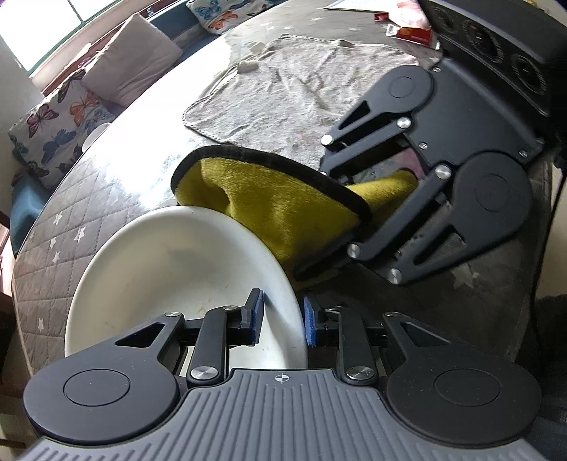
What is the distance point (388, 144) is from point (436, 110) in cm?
3.6

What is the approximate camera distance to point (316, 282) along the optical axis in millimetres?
181

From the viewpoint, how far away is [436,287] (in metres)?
0.166

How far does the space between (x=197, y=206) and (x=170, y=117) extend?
0.269m

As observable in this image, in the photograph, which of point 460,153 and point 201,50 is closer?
point 460,153

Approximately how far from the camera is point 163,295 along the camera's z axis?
20.2cm

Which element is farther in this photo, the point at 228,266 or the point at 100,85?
the point at 100,85

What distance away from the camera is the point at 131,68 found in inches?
46.71

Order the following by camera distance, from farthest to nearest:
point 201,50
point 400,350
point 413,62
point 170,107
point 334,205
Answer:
point 201,50 > point 170,107 > point 413,62 > point 334,205 > point 400,350

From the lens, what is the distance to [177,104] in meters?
0.384

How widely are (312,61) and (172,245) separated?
13.29 inches

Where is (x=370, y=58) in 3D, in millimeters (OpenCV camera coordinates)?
(132, -261, 317)

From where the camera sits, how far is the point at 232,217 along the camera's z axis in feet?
0.584

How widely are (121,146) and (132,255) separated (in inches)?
11.03

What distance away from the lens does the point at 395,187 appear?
0.453ft

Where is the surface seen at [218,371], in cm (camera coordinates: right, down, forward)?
(-1.8, 3.8, 6.4)

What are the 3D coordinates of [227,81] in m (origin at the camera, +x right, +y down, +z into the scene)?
(-0.090, -0.249, 0.377)

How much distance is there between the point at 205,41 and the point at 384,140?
192.1cm

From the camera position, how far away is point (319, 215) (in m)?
0.145

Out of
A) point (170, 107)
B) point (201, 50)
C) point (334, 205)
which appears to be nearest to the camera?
point (334, 205)

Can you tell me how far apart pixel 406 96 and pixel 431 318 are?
0.148 metres

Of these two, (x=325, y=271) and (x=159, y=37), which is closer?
(x=325, y=271)

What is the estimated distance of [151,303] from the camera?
201 mm
